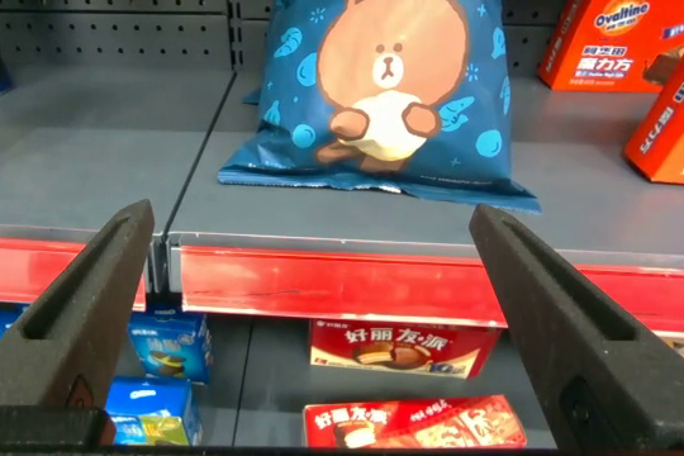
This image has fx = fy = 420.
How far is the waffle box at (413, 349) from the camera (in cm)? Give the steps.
True size ≈ 25.6 cm
Edge pixels: (310, 343), (490, 354)
Size in pixels = √((490 − 310)² + (354 − 343)²) = 180 px
Depth = focal length × true size ÷ size in pixels = 420 × 25.6 ÷ 180 = 59.7 cm
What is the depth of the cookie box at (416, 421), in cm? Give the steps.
True size ≈ 24.2 cm
Edge pixels: (304, 421), (518, 421)
Size in pixels = 518 − 304 = 214 px
Depth = focal length × true size ÷ size in pixels = 420 × 24.2 ÷ 214 = 47.5 cm
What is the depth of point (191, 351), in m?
0.559
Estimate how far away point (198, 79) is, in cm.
45.0
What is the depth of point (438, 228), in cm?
26.3
